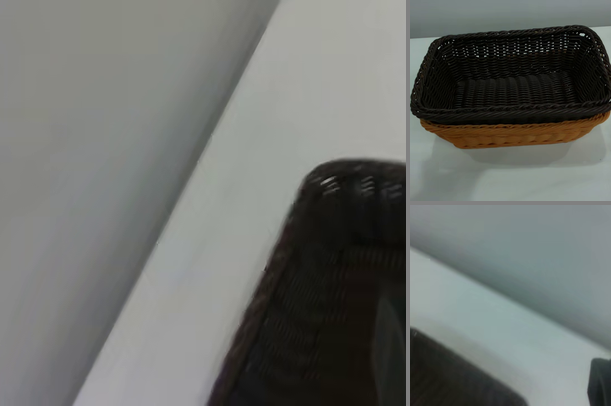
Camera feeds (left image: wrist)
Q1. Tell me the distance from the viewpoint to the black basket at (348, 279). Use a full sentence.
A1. The scene depth at the black basket at (348, 279) is 491 mm.

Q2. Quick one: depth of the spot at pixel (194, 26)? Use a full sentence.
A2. The range from the camera to the spot at pixel (194, 26) is 663 mm.

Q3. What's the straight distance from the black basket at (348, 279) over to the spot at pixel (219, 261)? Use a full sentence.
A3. The actual distance between the black basket at (348, 279) and the spot at pixel (219, 261) is close to 152 mm.

